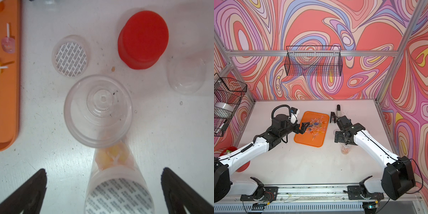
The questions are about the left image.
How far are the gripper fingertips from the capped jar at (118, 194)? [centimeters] 1.6 centimeters
